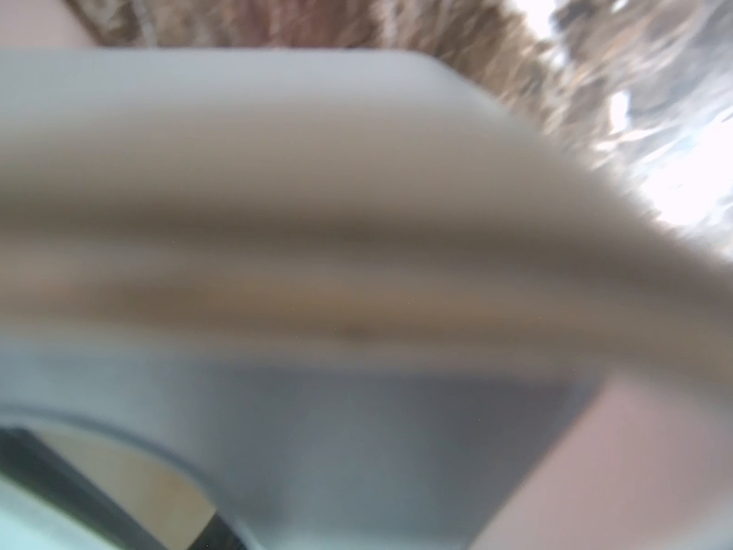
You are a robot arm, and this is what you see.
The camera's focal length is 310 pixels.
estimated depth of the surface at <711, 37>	8.2 cm
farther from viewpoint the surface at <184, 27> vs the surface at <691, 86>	the surface at <184, 27>
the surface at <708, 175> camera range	9.7 cm
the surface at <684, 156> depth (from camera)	9.7 cm
